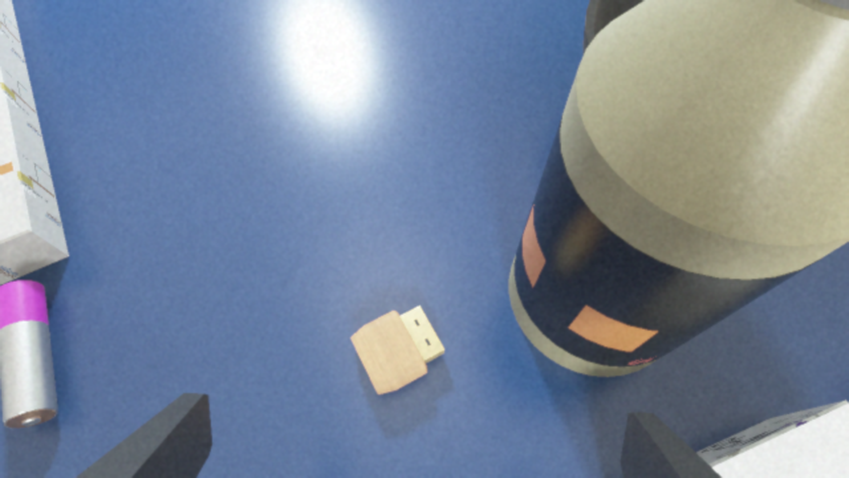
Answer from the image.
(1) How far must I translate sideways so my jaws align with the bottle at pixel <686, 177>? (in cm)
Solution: Right: 4.6 cm.
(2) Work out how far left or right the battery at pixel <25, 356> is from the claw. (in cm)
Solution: Left: 13.3 cm.
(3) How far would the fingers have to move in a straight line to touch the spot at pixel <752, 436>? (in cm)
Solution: 10.7 cm.
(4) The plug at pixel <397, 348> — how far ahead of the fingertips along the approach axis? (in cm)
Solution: 6.6 cm.
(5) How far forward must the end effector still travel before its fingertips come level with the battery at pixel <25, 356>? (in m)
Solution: 0.062 m.
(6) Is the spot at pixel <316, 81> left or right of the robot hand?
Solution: Left.
